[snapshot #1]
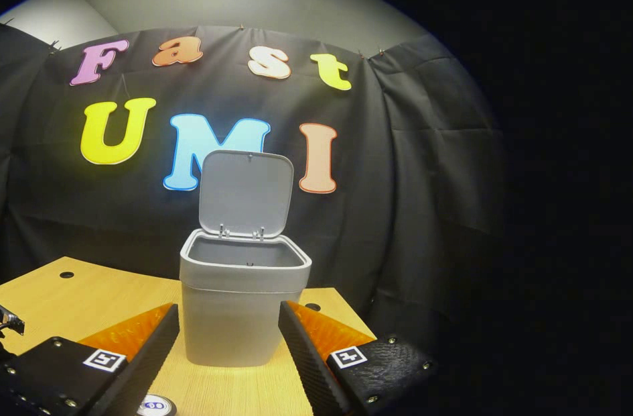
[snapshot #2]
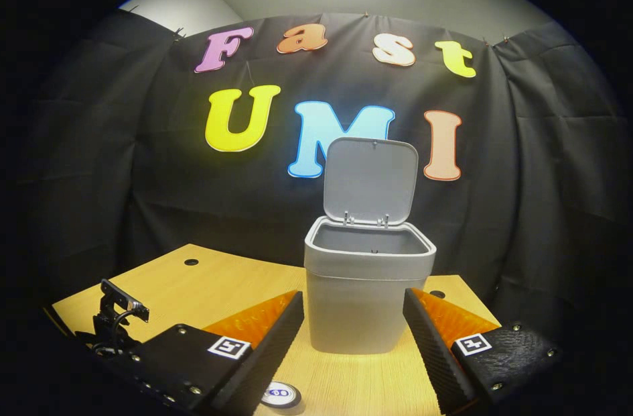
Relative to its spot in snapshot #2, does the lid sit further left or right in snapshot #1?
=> left
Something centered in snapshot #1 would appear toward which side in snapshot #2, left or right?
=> right
